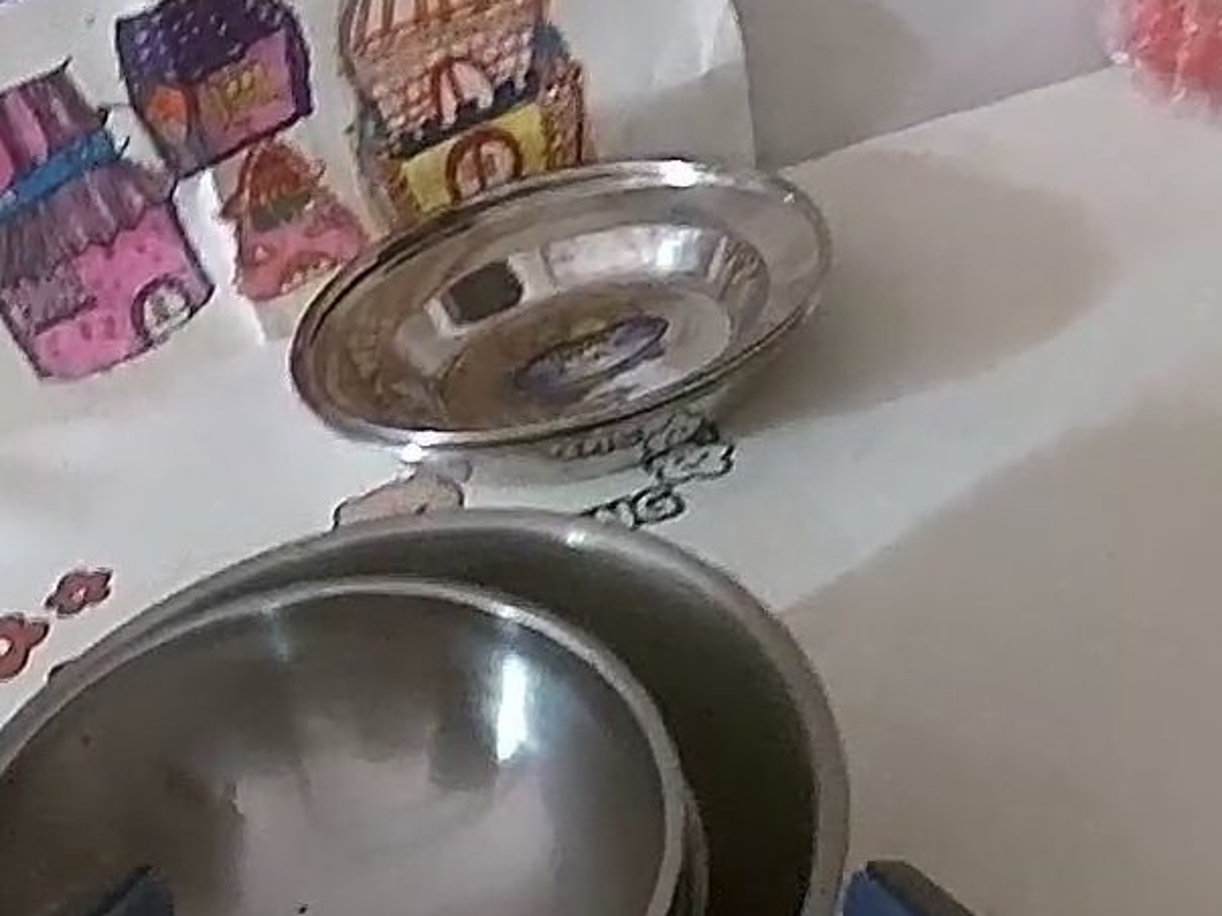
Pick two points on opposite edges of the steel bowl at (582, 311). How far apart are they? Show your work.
Real size ≈ 16.2 cm
Edge pixels: (316, 413), (823, 223)
Size in pixels = √((823 - 316)² + (413 - 223)²) = 541 px
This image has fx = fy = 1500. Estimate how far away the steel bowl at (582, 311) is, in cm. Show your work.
Distance = focal length × real size / size in pixels = 1500 × 16.2 / 541 = 44.9 cm
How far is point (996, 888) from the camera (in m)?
0.285
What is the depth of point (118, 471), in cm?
50.0
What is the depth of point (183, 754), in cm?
27.3
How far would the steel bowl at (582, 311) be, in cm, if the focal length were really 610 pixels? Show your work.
Distance = focal length × real size / size in pixels = 610 × 16.2 / 541 = 18.3 cm
